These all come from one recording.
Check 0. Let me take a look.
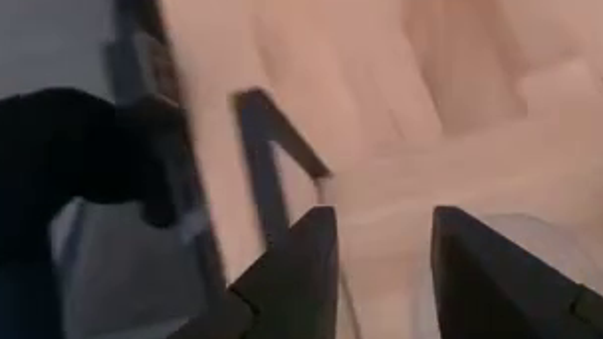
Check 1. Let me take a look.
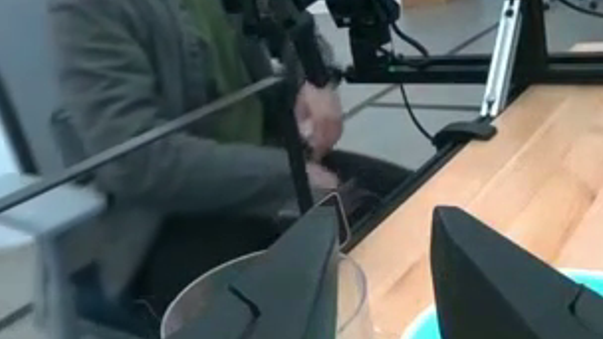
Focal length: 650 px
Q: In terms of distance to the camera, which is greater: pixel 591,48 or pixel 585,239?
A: pixel 591,48
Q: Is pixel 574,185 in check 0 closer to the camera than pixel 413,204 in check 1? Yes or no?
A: yes
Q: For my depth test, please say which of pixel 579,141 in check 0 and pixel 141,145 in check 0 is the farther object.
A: pixel 141,145 in check 0
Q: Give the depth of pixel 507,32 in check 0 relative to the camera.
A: 38.1 centimeters
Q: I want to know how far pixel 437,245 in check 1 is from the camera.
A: 10.1 centimeters
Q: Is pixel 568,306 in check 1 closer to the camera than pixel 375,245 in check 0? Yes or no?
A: yes
